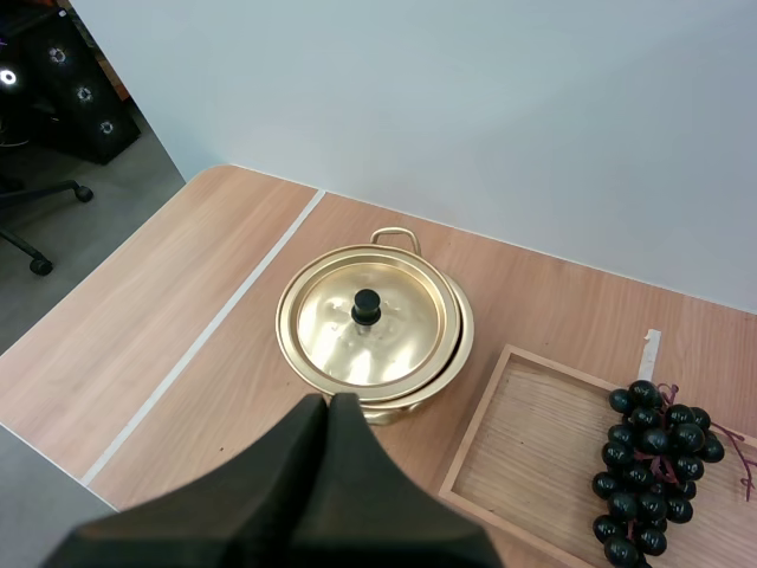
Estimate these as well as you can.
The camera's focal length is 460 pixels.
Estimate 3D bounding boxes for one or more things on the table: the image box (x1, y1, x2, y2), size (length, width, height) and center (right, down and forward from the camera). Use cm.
- gold metal pot: [361, 276, 474, 425], [11.7, 4.6, 7.2], [4.4, 9.8, 41.7] cm

